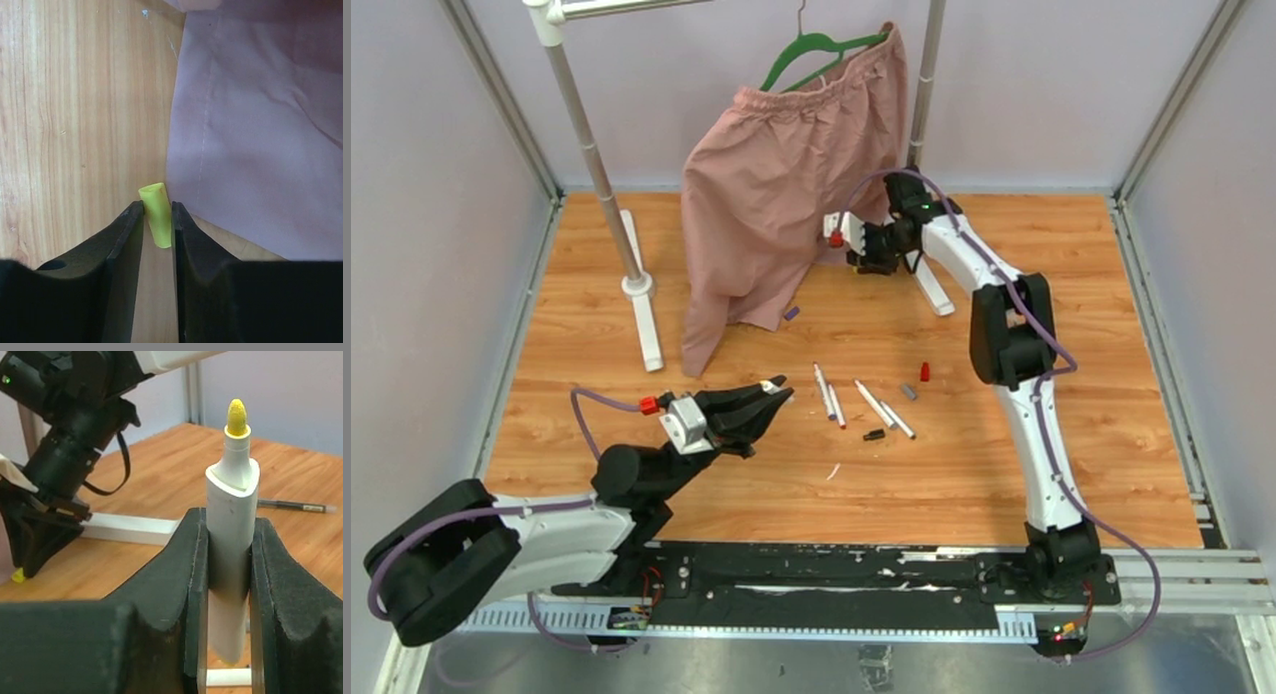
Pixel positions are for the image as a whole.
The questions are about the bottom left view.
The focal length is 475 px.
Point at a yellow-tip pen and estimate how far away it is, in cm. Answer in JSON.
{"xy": [232, 490], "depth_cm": 10.6}
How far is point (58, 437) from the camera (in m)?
0.456
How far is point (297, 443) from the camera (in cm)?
92.4
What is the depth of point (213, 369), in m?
0.982
